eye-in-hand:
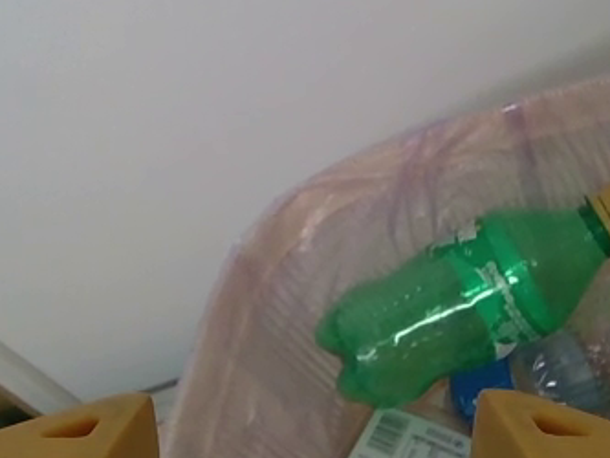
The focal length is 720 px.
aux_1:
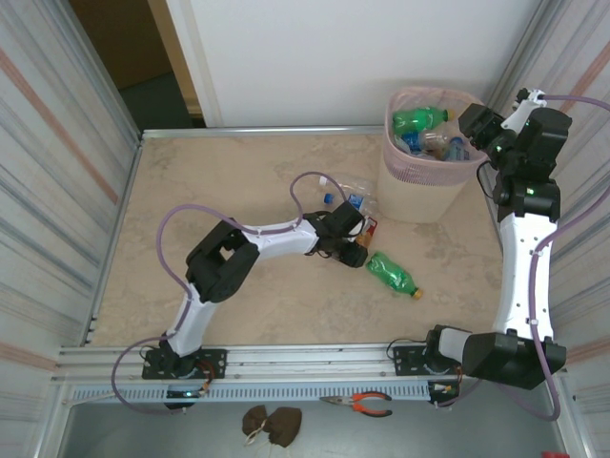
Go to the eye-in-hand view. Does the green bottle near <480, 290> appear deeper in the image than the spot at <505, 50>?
no

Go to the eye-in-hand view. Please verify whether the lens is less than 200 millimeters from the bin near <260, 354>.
no

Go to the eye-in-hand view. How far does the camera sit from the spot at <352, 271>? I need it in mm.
370

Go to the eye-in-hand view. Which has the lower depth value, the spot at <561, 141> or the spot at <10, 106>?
spot at <561, 141>

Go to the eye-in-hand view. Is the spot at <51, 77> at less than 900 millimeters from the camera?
yes

